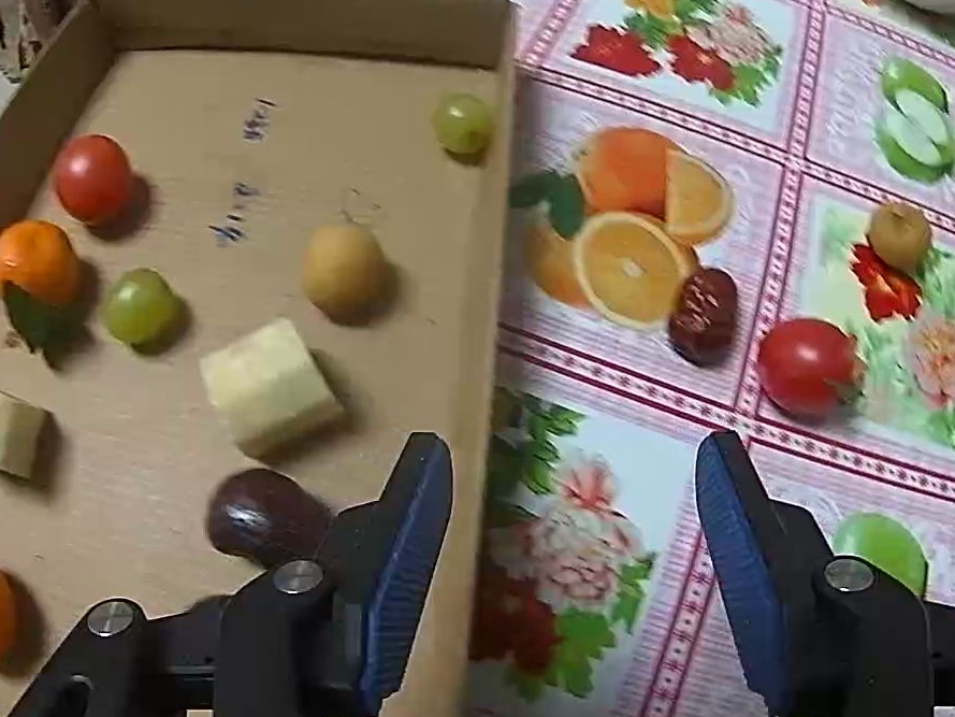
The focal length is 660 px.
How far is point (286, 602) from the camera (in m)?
0.070
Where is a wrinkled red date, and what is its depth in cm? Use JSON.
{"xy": [703, 321], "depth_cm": 20.7}
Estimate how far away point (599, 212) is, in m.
0.246
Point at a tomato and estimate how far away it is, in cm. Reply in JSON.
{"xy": [810, 370], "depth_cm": 19.3}
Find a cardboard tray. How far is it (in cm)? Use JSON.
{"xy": [273, 108], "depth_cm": 24.7}
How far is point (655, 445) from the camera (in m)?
0.203
